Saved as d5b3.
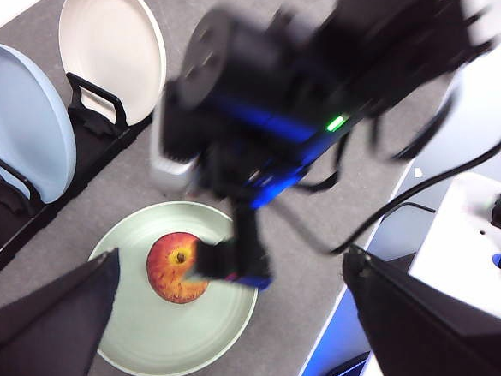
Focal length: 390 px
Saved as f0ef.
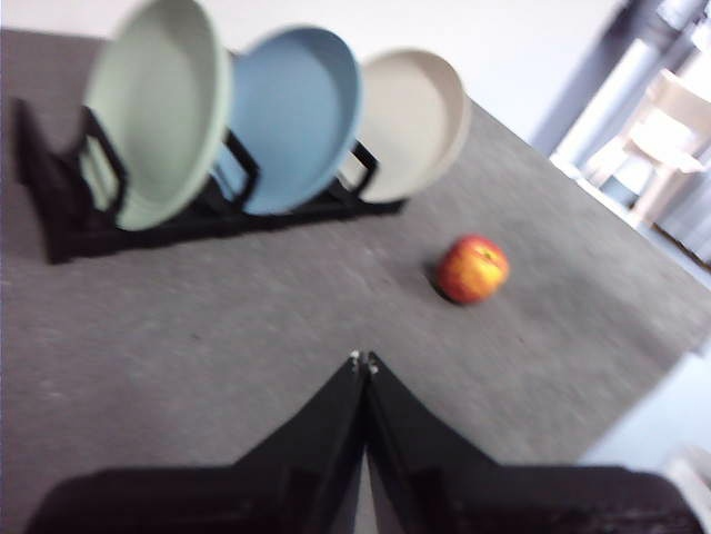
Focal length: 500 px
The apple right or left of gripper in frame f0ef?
right
